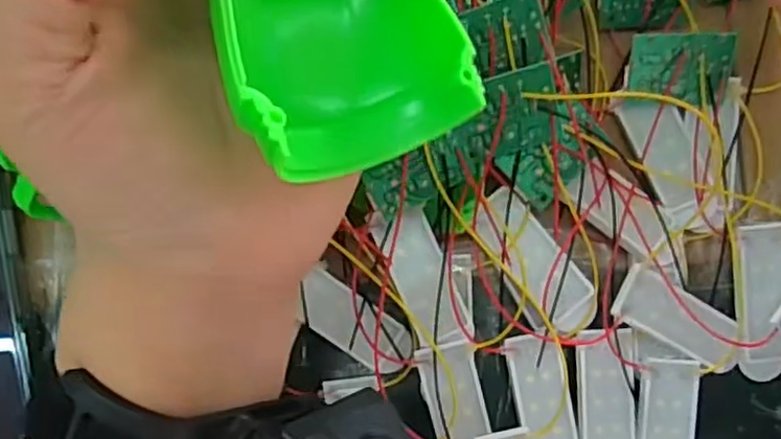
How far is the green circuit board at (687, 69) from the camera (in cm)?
25.2
